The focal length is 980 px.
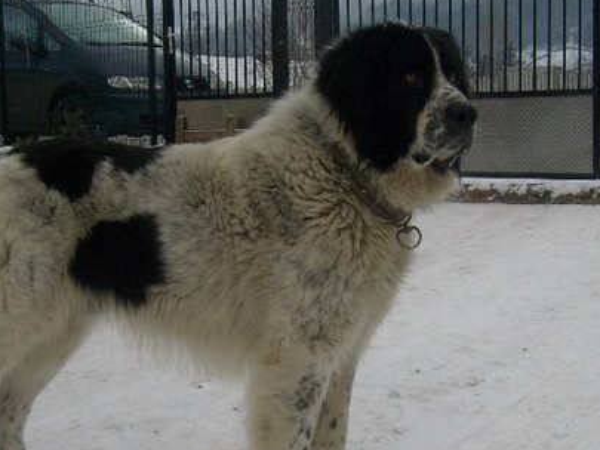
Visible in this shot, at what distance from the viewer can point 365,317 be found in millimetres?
3590

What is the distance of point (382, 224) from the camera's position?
3.69m

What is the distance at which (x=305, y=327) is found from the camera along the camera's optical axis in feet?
11.4

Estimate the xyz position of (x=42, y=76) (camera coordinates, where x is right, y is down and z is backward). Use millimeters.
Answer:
(-3282, -1894, -12663)

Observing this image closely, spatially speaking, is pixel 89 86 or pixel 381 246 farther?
pixel 89 86

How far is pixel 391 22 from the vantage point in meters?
3.76

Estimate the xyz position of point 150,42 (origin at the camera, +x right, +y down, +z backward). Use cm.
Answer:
(-187, -229, -1241)

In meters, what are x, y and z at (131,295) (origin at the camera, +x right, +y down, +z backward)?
(-0.65, 0.27, -3.77)

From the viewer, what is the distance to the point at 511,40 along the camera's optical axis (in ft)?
35.7

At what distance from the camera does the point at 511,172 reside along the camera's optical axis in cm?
1063

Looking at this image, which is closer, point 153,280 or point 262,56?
point 153,280

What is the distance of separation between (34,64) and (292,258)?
1002cm

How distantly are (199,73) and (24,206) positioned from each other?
916 centimetres

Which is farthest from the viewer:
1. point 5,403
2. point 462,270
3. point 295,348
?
point 462,270

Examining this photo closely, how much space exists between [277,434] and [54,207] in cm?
121

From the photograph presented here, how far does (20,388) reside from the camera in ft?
13.4

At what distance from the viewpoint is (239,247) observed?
363 centimetres

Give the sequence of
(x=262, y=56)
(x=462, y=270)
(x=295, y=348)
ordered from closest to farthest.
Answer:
(x=295, y=348) → (x=462, y=270) → (x=262, y=56)

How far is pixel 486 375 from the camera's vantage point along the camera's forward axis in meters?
5.35

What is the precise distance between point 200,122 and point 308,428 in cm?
906

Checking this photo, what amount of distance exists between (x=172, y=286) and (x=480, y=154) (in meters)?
7.59

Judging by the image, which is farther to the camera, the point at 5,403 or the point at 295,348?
the point at 5,403

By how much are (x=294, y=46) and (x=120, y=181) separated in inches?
319
